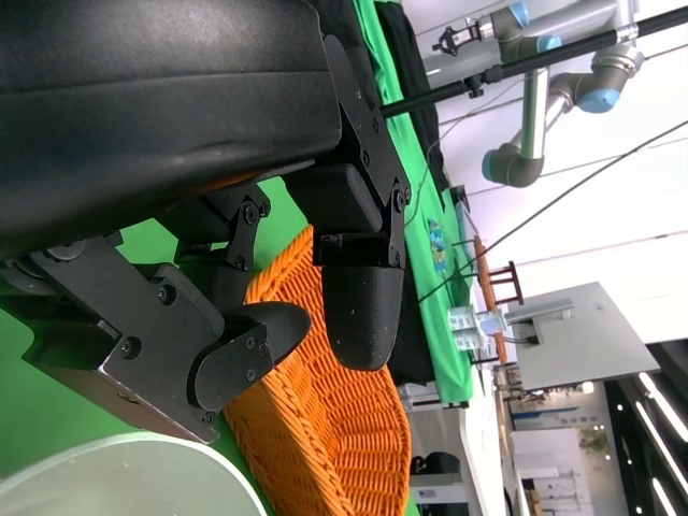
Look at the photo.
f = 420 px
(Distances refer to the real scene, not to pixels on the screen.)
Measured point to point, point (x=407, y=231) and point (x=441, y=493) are 0.8 metres apart.
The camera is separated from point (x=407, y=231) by 0.9 metres.
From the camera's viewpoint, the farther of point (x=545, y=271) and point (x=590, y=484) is point (x=590, y=484).
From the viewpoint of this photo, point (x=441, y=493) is 1.2 metres away.
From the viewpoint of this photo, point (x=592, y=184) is 1.8 metres away.
